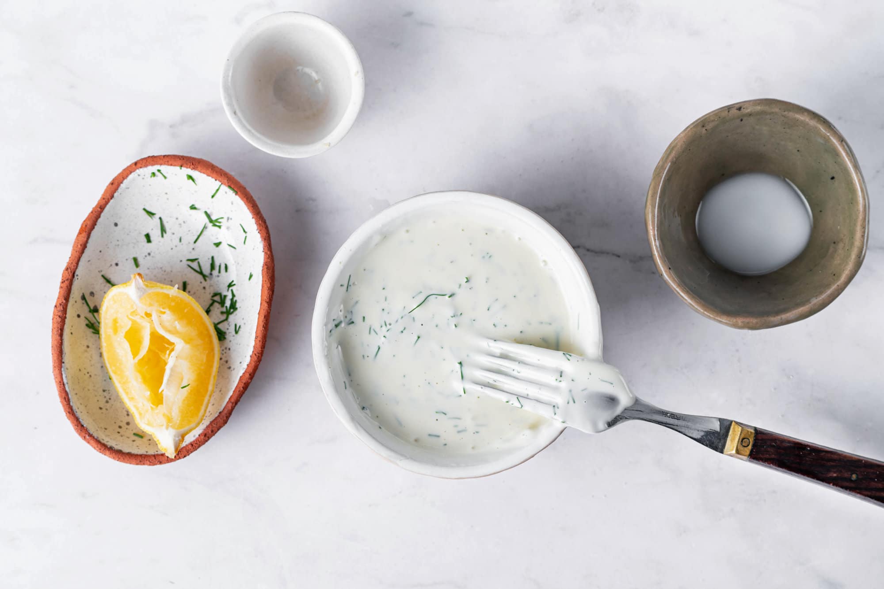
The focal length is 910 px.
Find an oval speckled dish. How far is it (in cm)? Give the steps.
Pixel: (171, 251)
Edges: (102, 453), (208, 163)
Size in the image = √((208 − 102)² + (453 − 163)²) = 309 px
Physical size ≈ 12.8 cm
Distance from the camera = focal length × physical size ÷ size in the image = 910 × 12.8 ÷ 309 = 37.7 cm
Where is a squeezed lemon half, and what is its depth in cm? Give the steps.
Pixel: (160, 357)
Edges: (137, 274), (177, 449)
Size in the image = √((177 − 137)² + (449 − 274)²) = 180 px
Physical size ≈ 7.1 cm
Distance from the camera = focal length × physical size ÷ size in the image = 910 × 7.1 ÷ 180 = 35.9 cm
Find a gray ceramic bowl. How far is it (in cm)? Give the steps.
Pixel: (768, 154)
Edges: (743, 327), (773, 101)
Size in the image = √((773 − 743)² + (327 − 101)²) = 228 px
Physical size ≈ 8.6 cm
Distance from the camera = focal length × physical size ÷ size in the image = 910 × 8.6 ÷ 228 = 34.3 cm
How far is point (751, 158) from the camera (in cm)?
35.8
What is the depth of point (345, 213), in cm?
38.9
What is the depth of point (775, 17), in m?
0.379
